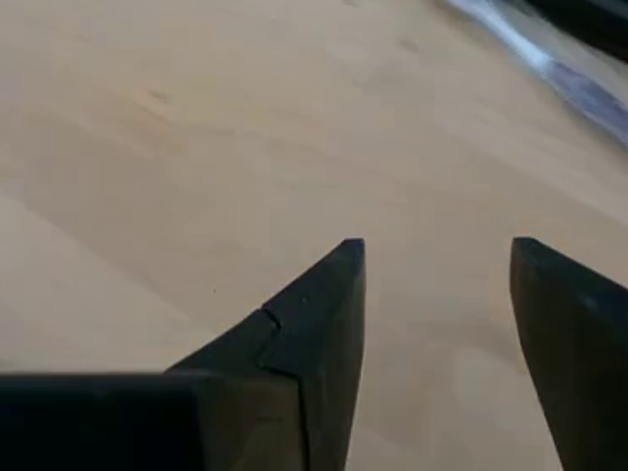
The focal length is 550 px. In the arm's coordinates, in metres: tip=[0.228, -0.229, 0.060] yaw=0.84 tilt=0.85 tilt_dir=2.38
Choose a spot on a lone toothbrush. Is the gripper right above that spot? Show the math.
Lone toothbrush: at (604, 112)
Where the gripper would land: (411, 325)
Error right in the picture ≈ 0.071 m
Error up in the picture ≈ 0.075 m
Picture right, in the arm's axes = (cos(yaw), sin(yaw)) = (cos(0.84), sin(0.84)) = (0.667, 0.745)
Picture up, in the arm's axes = (-sin(yaw), cos(yaw)) = (-0.745, 0.667)
Move = error right × picture right + error up × picture up = 0.071 × (0.667, 0.745) + 0.075 × (-0.745, 0.667) = (-0.009, 0.103) m
Target = tip + move = (0.228, -0.229) + (-0.009, 0.103) = (0.219, -0.126) m
Distance to move = √((-0.009)² + 0.103²) = 0.103 m
Lined up (within 0.02 m)? 0.103 ≥ 0.02, so no
